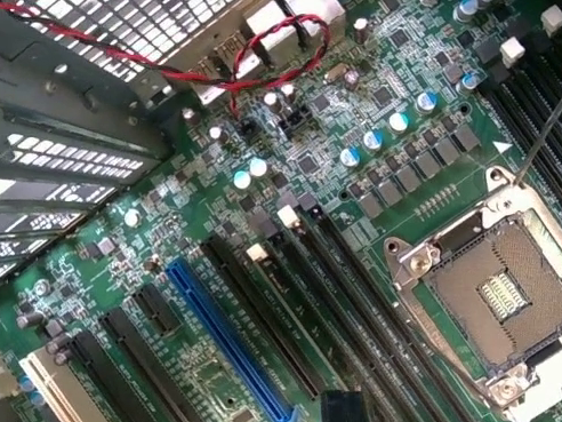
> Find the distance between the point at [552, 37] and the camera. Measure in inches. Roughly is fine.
The image puts the point at [552, 37] at a depth of 7 inches.
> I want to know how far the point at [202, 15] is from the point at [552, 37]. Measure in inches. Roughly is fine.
A string stretched from the point at [202, 15] to the point at [552, 37] would measure 6 inches.
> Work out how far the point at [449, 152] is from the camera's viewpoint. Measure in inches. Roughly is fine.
The point at [449, 152] has a depth from the camera of 8 inches.
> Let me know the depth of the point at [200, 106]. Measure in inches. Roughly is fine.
Along the camera's viewing axis, the point at [200, 106] is 9 inches out.
